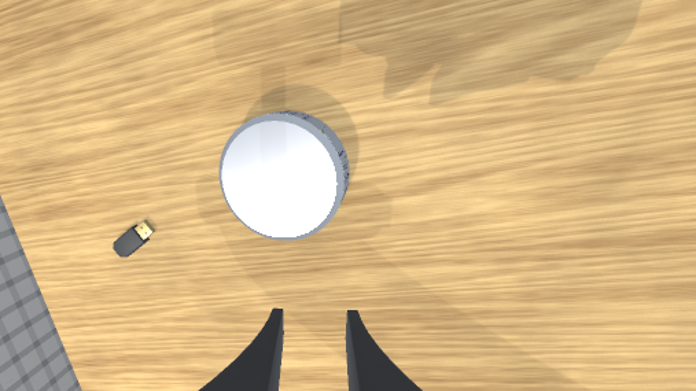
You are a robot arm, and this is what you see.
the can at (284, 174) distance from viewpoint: 24.5 cm
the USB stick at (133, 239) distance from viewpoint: 30.5 cm
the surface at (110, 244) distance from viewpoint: 32.0 cm
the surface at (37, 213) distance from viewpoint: 32.2 cm
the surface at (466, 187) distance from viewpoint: 26.8 cm
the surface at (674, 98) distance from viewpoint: 24.0 cm
